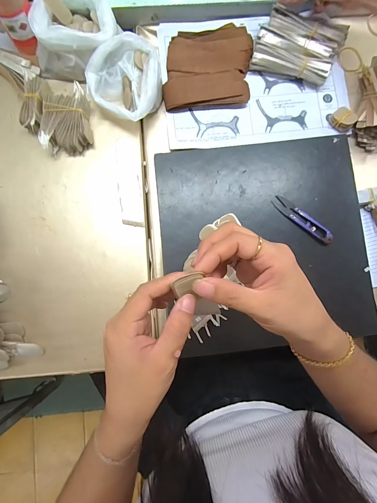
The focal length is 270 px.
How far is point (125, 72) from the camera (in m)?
0.378
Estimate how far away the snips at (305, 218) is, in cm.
39.5
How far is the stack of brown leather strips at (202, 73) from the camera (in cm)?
42.3
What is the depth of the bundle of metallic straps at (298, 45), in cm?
42.8
